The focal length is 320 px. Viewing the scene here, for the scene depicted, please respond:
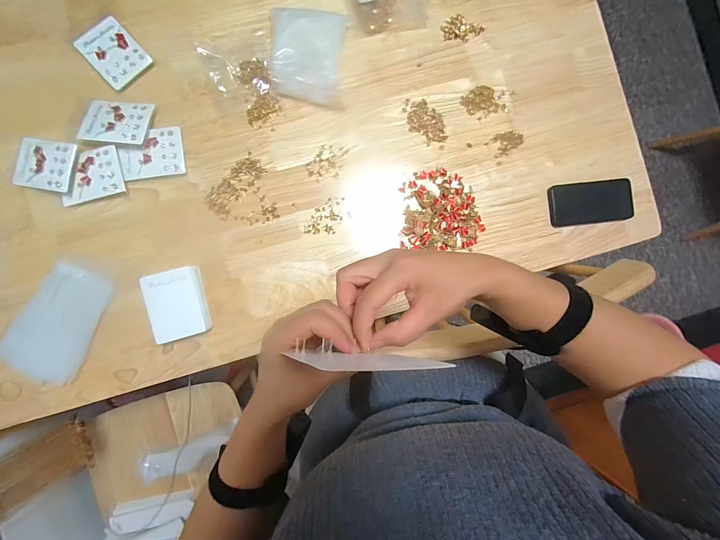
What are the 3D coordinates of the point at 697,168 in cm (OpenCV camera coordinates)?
(150.4, -45.1, 142.5)

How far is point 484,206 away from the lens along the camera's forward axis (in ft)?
1.898

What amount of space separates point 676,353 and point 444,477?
0.219 metres

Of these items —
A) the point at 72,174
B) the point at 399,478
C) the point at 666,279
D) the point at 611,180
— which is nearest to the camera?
the point at 399,478

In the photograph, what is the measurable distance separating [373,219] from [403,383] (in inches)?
11.18

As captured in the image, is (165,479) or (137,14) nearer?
(137,14)

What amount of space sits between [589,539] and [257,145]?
61.2 centimetres

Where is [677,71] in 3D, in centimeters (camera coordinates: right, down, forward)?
(136.7, -85.2, 137.5)

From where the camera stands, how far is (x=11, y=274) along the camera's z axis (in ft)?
1.746

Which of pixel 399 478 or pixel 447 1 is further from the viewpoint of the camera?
pixel 447 1

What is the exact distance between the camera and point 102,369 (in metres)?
0.530

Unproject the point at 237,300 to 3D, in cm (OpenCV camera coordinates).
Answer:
(-21.0, 5.3, 54.7)

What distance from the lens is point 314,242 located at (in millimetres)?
558

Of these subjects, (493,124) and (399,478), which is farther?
(493,124)

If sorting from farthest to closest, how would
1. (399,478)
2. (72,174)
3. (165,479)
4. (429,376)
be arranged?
(165,479) → (72,174) → (429,376) → (399,478)

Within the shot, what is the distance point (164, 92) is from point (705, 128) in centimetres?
200.8

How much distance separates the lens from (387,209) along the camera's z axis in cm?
56.9

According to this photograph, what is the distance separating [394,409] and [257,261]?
34.0 cm

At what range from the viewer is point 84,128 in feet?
1.753

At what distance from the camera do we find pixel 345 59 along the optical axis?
0.566m

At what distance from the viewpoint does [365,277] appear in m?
0.261

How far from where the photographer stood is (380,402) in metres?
0.395
